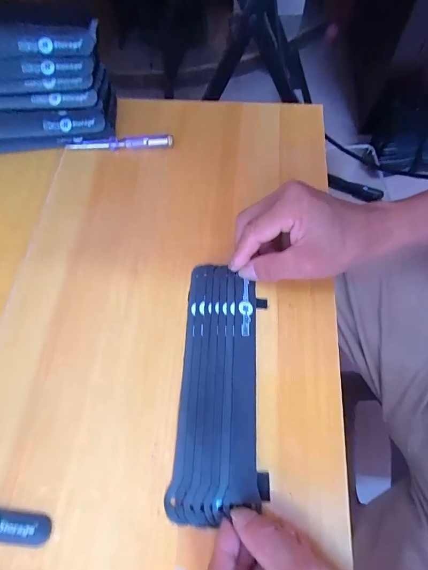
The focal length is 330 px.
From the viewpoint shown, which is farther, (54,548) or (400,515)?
(400,515)

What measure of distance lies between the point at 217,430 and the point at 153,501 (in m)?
0.066

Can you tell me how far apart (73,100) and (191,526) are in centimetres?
38.6

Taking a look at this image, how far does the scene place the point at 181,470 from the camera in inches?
9.62

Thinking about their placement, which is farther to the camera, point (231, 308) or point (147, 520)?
point (231, 308)

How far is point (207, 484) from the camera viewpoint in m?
0.238

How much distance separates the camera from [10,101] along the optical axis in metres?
0.331

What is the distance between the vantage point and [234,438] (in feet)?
0.841

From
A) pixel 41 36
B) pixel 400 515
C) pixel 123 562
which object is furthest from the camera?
pixel 400 515

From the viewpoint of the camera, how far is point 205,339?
0.934 feet

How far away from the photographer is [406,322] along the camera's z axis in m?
0.365

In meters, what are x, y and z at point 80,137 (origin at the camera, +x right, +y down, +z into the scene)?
(-0.149, -0.164, 0.371)

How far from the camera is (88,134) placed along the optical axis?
0.369m

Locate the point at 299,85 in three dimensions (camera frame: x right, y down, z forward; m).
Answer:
(0.201, -0.472, 0.787)

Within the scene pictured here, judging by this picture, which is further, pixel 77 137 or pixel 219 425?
pixel 77 137

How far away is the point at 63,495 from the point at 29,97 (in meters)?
0.359

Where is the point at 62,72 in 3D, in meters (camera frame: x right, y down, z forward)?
(-0.146, -0.205, 0.321)

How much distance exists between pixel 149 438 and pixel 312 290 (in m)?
0.182

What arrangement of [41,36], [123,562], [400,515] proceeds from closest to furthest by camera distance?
[123,562], [41,36], [400,515]

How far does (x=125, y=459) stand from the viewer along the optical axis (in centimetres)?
25.1

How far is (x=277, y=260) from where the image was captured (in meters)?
0.279

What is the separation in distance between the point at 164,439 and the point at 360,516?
232mm

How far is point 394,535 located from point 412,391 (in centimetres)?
13.8
